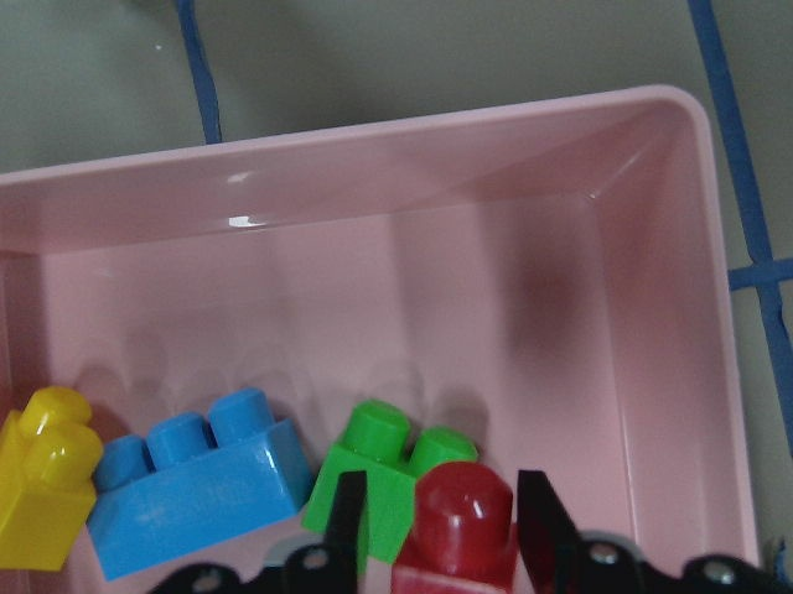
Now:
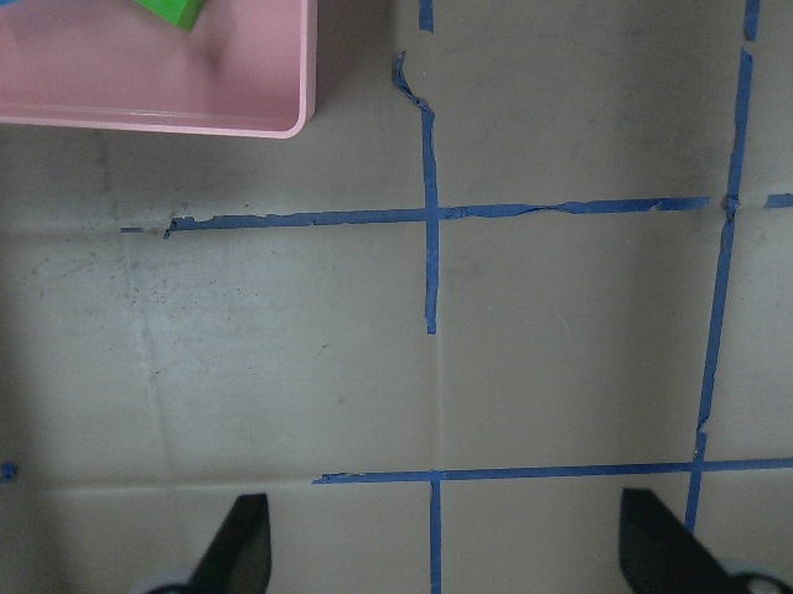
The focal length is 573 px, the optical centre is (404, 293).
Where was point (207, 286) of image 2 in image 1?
out of view
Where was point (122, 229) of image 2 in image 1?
out of view
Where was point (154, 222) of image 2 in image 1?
out of view
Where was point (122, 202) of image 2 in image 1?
out of view
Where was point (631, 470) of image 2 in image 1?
out of view
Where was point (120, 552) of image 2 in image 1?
out of view
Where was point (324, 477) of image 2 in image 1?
out of view
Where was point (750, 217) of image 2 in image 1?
out of view
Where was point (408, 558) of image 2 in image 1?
out of view
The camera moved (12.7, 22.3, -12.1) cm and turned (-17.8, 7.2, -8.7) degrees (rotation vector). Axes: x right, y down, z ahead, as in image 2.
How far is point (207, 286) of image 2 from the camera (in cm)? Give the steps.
In image 1: out of view, so can't triangulate
Depth by eye ≈ 47.5 cm
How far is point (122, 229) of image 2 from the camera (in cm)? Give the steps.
In image 1: out of view, so can't triangulate
Depth by eye ≈ 46.2 cm
